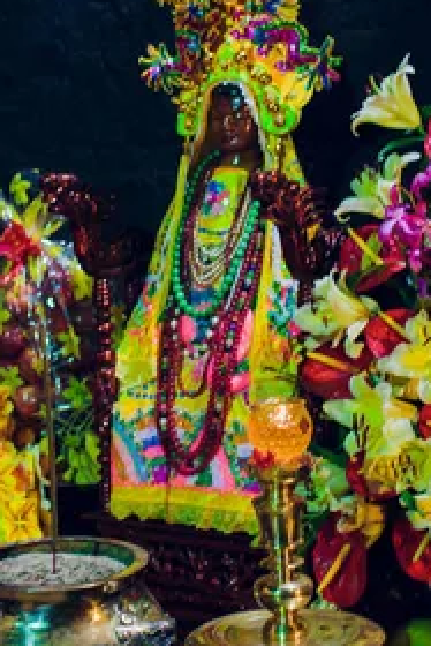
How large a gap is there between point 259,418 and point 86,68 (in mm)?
1297

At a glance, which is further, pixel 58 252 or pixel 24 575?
pixel 58 252

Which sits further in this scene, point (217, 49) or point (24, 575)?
point (217, 49)

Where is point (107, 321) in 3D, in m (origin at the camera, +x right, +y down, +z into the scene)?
(-0.18, 0.00, 2.22)

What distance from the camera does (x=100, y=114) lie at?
261 centimetres

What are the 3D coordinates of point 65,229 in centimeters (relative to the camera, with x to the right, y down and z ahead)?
(-29, -18, 253)

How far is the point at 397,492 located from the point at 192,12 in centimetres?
89

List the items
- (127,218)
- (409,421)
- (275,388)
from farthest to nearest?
1. (127,218)
2. (275,388)
3. (409,421)

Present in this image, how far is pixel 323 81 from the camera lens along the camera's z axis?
210 cm

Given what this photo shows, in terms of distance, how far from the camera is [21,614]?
1701mm

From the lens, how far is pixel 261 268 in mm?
2051

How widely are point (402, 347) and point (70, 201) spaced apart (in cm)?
72

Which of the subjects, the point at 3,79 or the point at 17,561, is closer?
the point at 17,561

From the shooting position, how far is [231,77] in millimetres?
2095

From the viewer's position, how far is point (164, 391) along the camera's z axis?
82.8 inches

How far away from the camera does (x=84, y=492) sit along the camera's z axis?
2398mm

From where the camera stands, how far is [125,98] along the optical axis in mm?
2570

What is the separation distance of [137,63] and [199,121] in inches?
17.8

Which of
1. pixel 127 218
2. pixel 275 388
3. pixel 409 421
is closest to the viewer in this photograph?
pixel 409 421

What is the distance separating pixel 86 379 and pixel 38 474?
0.59ft

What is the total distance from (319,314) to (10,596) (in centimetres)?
55

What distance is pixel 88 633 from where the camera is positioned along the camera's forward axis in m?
1.70

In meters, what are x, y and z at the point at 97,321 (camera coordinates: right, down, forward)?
(-0.20, 0.00, 2.22)
